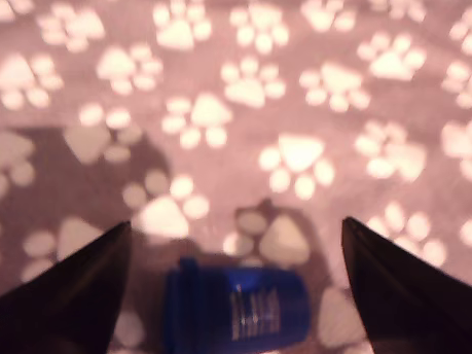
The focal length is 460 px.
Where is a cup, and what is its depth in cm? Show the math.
Position in the image: (227, 313)
Endpoints: (165, 316), (310, 316)
Apparent span = 310 − 165 = 145 px
True span ≈ 4.6 cm
Distance = focal length × true span ÷ apparent span = 460 × 4.6 ÷ 145 = 14.6 cm
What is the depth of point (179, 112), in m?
0.218
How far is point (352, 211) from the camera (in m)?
0.193
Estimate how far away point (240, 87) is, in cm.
22.9
